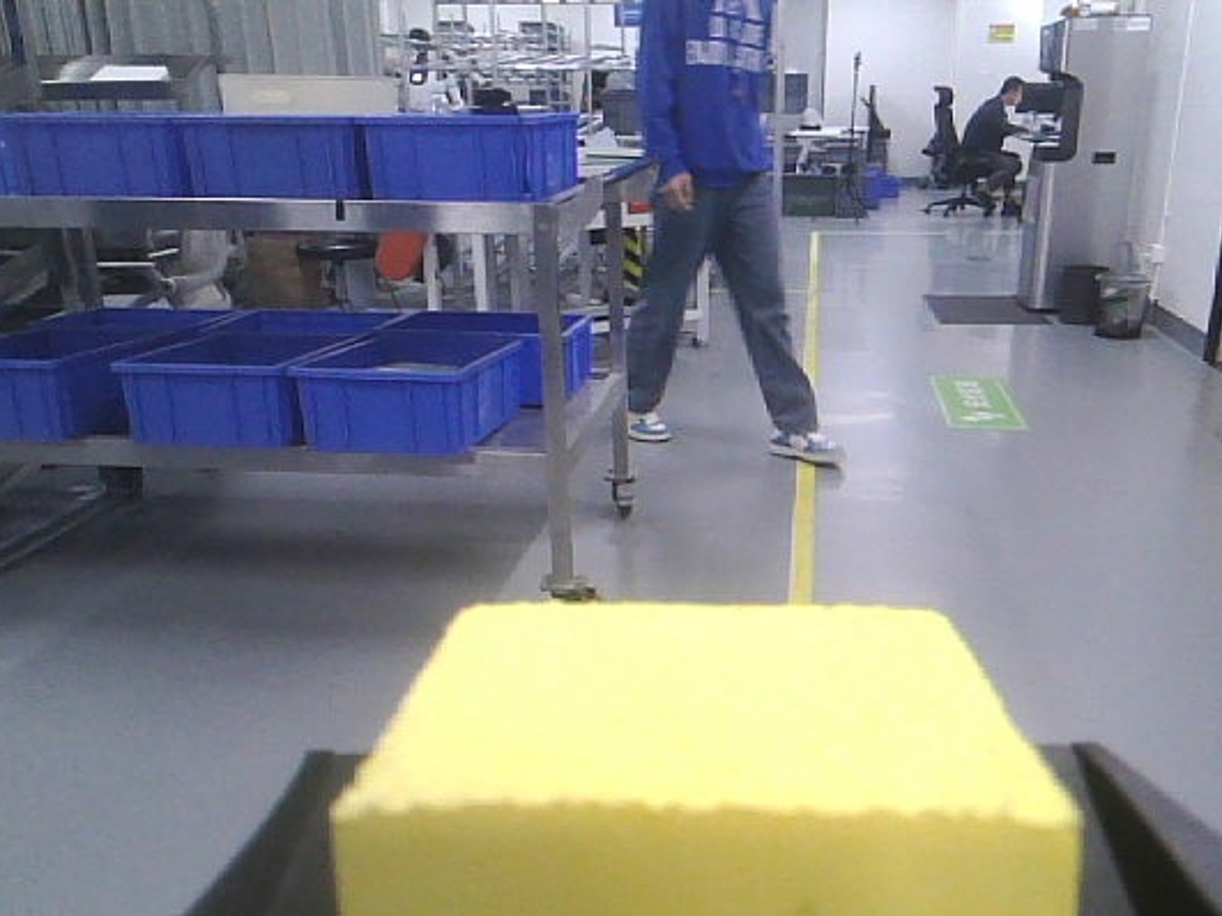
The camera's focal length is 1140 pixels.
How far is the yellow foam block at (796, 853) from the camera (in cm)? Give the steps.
Physical size ≈ 4.8 cm
Endpoints: (334, 853), (1080, 853)
Apparent size = 1080 − 334 = 746 px
Distance = focal length × physical size / apparent size = 1140 × 4.8 / 746 = 7.3 cm
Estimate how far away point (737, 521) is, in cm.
292.5
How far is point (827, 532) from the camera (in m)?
2.854
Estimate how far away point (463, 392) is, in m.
2.173
